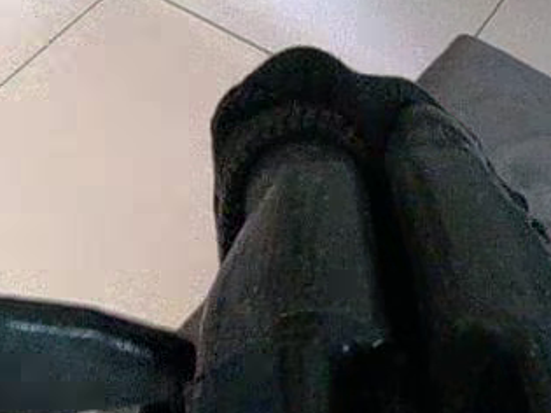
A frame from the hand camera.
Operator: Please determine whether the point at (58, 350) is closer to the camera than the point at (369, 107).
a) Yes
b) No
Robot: b
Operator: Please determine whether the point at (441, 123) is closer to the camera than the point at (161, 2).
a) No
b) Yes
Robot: b
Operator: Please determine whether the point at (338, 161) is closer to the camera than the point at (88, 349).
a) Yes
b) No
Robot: a
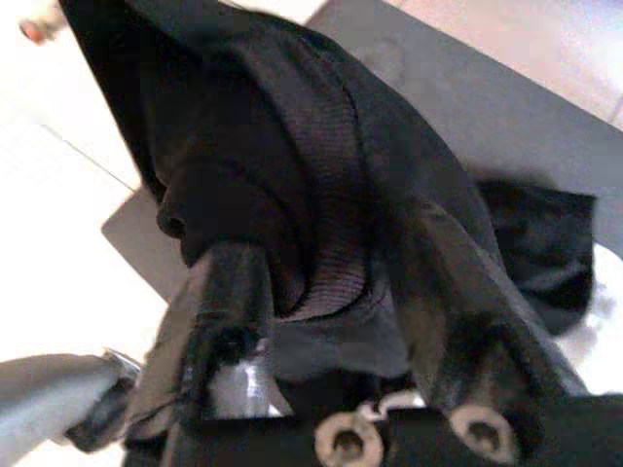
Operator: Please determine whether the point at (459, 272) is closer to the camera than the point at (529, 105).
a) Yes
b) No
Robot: a
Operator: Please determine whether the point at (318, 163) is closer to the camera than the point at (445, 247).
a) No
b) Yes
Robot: a
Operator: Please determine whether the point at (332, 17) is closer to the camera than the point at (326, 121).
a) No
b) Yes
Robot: a
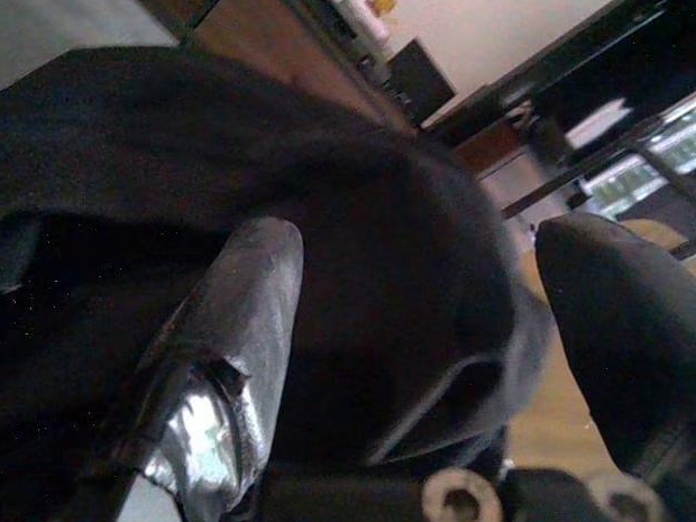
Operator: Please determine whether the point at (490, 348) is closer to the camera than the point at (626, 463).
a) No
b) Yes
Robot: a
